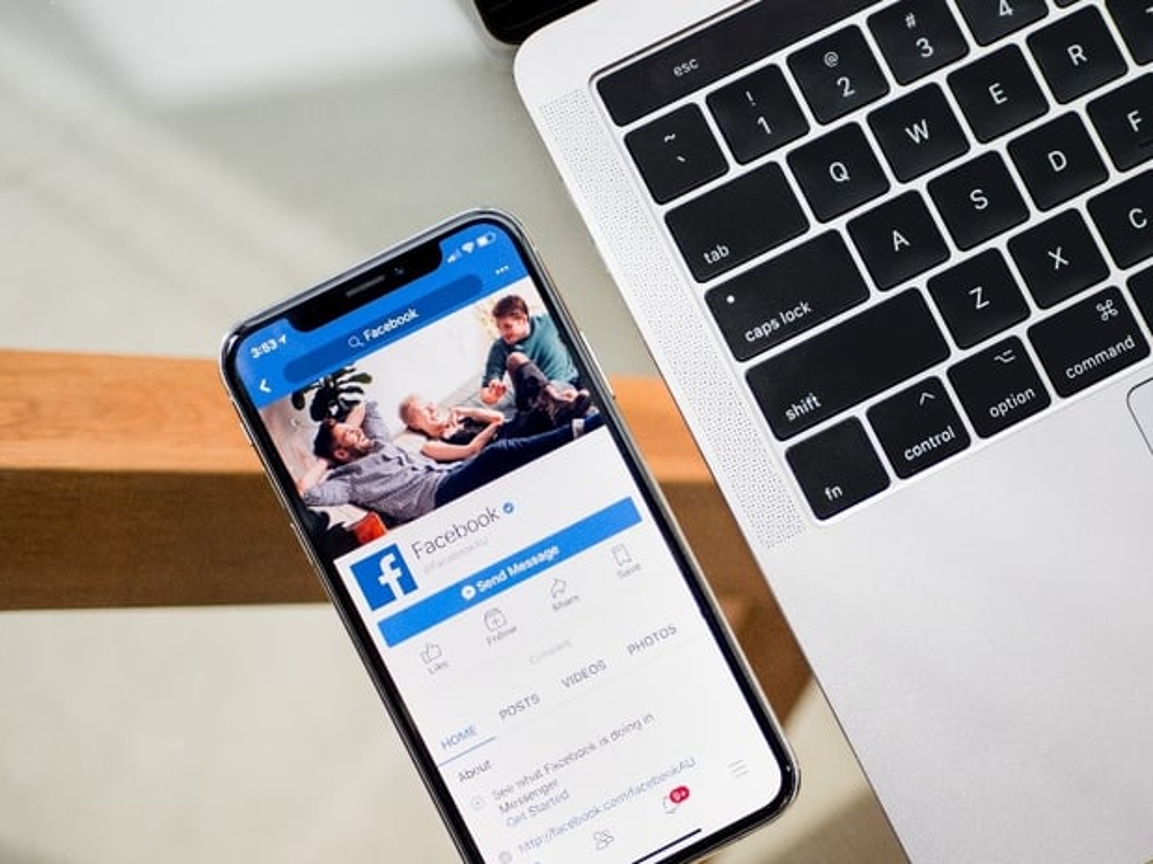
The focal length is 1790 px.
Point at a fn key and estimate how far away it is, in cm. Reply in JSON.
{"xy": [837, 468], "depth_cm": 37.6}
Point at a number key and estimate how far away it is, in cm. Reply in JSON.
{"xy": [837, 75], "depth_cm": 37.7}
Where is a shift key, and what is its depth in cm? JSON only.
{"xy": [846, 364], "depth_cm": 37.5}
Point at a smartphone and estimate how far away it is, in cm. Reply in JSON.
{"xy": [509, 574], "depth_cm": 39.4}
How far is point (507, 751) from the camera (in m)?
0.396
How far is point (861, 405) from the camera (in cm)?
37.5
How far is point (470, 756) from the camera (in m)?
0.396
